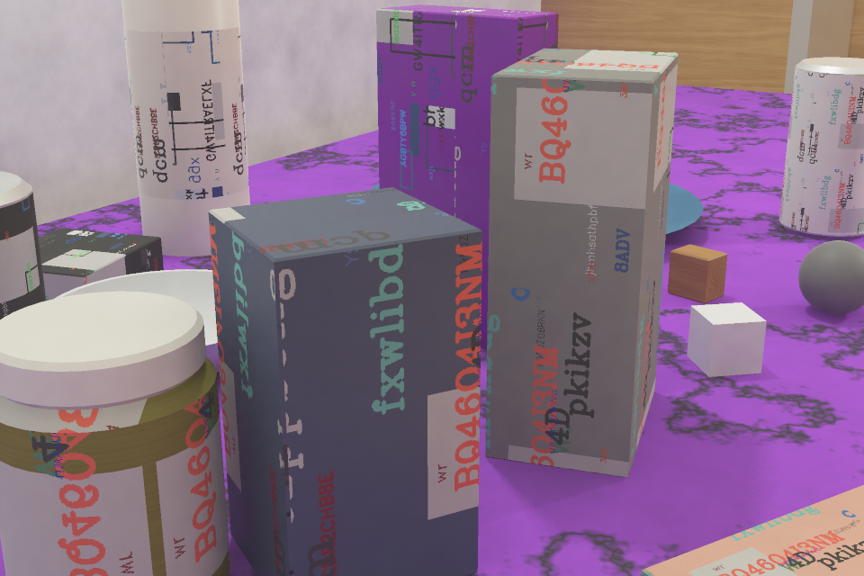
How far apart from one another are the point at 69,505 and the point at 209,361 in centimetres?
6.5

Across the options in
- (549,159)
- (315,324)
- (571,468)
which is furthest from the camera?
(571,468)

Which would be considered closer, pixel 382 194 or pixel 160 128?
pixel 382 194

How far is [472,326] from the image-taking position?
352 mm

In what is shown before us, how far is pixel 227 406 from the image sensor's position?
0.38 meters

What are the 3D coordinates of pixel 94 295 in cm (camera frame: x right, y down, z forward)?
(-11.4, 0.3, 36.7)

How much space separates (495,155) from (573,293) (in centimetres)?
6.3

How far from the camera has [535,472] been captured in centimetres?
45.3

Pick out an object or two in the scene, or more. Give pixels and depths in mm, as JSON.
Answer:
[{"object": "box", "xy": [576, 254], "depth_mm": 425}]

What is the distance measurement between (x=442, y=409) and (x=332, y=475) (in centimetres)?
4.2

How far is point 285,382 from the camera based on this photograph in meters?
0.33

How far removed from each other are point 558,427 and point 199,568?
166 millimetres

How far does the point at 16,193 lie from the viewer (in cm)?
46.4

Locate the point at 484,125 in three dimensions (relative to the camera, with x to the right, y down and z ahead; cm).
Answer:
(2.6, -8.1, 54.5)

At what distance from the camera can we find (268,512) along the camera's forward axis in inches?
14.05

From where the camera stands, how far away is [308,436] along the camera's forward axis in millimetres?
335

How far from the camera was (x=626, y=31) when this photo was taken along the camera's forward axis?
3320 mm

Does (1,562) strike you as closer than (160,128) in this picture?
Yes
